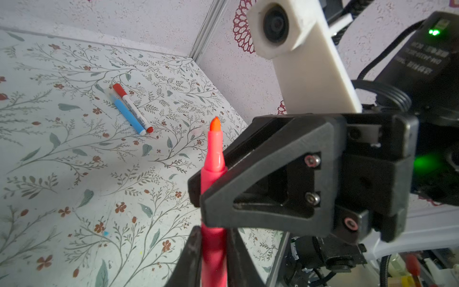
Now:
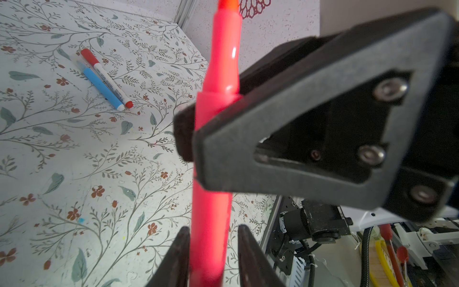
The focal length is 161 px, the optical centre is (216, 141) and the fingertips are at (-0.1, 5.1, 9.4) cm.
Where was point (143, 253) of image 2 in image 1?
[157, 269]
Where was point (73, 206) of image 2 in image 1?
[99, 219]
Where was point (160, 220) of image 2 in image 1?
[173, 238]
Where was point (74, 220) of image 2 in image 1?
[99, 232]
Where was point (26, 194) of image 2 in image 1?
[63, 207]
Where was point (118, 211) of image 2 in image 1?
[137, 226]
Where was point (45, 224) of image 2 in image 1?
[76, 234]
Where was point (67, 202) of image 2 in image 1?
[95, 216]
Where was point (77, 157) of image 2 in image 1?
[105, 176]
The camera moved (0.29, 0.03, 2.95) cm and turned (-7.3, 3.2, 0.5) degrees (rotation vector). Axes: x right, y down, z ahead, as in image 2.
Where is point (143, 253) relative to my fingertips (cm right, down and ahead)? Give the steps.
Same point in image 1: (157, 269)
Lens distortion: small
Without the rotation = (157, 269) rotated by (7.3, -3.2, -0.5) degrees = (153, 241)
Shift in y = 241 - 253 = -12 px
Pixels from centre = 241 - 141 = 100 px
Depth = (focal length * move down - pixels from centre * move ahead) / shift = (161 * 0.03 - 100 * 2.95) / (-12) = (4.83 - 295) / (-12) = -290.17 / (-12) = 24.2 cm
Right of the camera: about -10.9 cm
Down from the camera: about 15.7 cm
From the fingertips = (right, down, depth) - fingertips = (-10.9, 15.7, 24.2) - (-0.1, 5.1, 9.4) = (-10.8, 10.6, 14.8) cm
Between the fingers? no
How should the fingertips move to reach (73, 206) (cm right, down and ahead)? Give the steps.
Same point in image 1: (99, 219)
Lens distortion: small
Without the rotation = (99, 219) rotated by (7.3, -3.2, -0.5) degrees = (92, 199)
Shift in x = 92 - 73 = 19 px
Pixels from centre = 92 - 216 = -124 px
Depth = (focal length * move right - pixels from centre * move ahead) / shift = (161 * 0.29 - (-124) * 2.95) / 19 = (46.69 - (-365.8)) / 19 = 412.49 / 19 = 21.7 cm
Right of the camera: about -19.3 cm
Down from the camera: about 8.1 cm
From the fingertips = (right, down, depth) - fingertips = (-19.3, 8.1, 21.7) - (-0.1, 5.1, 9.4) = (-19.2, 3.0, 12.3) cm
Between the fingers? no
